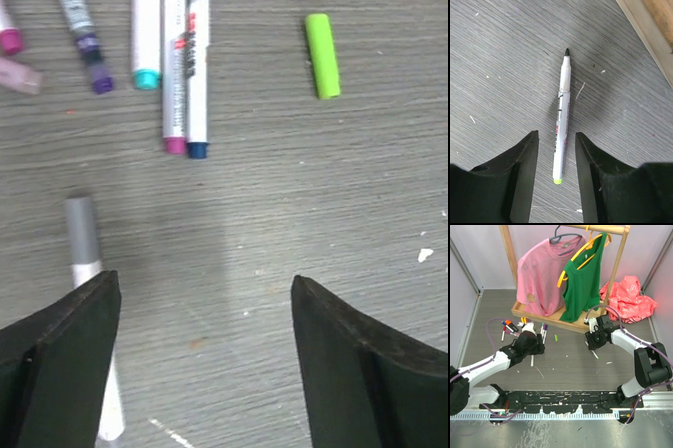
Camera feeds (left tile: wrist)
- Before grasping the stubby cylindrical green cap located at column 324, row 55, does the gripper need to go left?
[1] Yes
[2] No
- 2
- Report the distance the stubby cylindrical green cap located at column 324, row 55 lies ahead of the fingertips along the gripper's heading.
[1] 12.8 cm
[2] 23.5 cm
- 1
